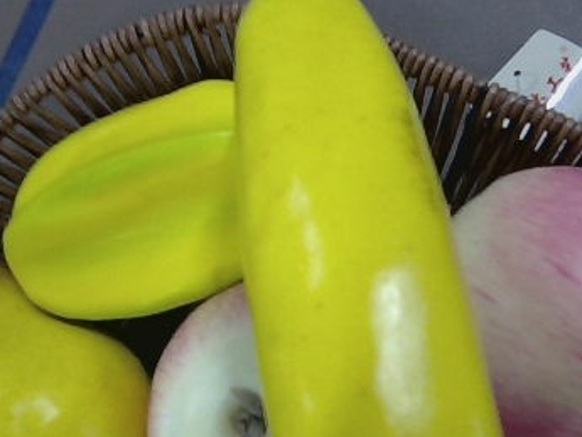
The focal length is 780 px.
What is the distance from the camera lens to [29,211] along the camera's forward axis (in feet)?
0.80

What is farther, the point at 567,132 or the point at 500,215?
the point at 567,132

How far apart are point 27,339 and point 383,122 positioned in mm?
130

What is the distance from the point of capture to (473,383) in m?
0.13

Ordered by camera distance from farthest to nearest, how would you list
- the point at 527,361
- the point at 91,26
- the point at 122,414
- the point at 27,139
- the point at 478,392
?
the point at 91,26 > the point at 27,139 > the point at 122,414 > the point at 527,361 > the point at 478,392

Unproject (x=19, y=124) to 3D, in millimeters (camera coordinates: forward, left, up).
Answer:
(275, 93, 32)

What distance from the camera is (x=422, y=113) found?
258mm

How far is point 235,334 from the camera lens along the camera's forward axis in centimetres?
21.8

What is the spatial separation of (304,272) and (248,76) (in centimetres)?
4.9

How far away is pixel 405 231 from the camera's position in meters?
0.14

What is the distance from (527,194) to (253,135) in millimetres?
94

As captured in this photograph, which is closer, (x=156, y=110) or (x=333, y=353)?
(x=333, y=353)

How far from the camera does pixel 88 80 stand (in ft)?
0.91

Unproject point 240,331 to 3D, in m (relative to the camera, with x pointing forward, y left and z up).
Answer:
(0.219, 0.014, -0.031)

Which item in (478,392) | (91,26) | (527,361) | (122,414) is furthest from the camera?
(91,26)

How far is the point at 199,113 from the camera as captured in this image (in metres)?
0.24

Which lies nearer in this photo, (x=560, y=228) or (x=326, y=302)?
(x=326, y=302)

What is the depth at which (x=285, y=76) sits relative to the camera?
156 millimetres

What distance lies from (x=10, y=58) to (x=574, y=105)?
0.22m

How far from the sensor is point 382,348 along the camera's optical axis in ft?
0.42

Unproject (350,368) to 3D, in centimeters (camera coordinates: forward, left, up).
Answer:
(12.9, -1.0, -2.5)

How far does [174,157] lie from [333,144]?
9.8cm
